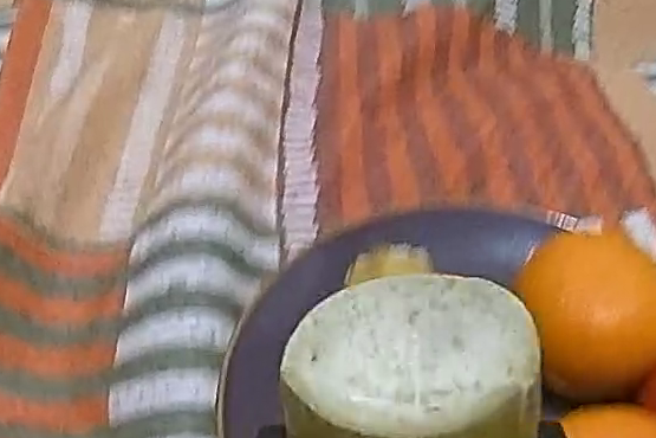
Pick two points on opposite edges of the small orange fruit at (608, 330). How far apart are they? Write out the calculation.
Real size ~ 6.2 cm
Edge pixels: (575, 232), (629, 392)
Apparent size = sqrt((629 - 575)**2 + (392 - 232)**2) = 169 px
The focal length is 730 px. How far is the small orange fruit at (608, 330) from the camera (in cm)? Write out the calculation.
Depth = focal length * real size / apparent size = 730 * 6.2 / 169 = 26.8 cm
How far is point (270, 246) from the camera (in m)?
0.310
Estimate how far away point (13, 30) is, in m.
0.367
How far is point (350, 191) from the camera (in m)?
0.338
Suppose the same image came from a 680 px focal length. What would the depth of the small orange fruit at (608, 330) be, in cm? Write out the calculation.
Depth = focal length * real size / apparent size = 680 * 6.2 / 169 = 24.9 cm
